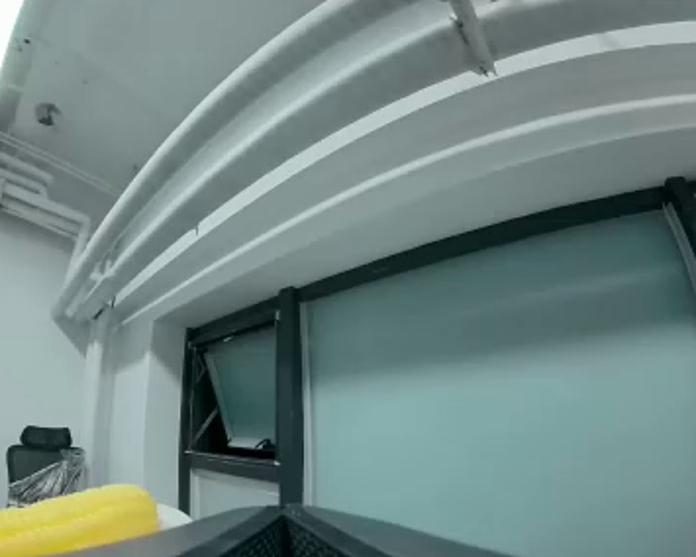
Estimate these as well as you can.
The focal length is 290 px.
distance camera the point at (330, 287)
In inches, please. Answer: approximately 51.0 in
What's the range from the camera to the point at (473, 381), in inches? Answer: approximately 37.2 in
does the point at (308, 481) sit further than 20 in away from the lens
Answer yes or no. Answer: yes
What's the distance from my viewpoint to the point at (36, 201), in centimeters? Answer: approximately 135.7 cm
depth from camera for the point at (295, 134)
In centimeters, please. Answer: approximately 89.2 cm
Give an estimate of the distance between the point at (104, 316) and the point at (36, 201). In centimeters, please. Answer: approximately 95.8 cm
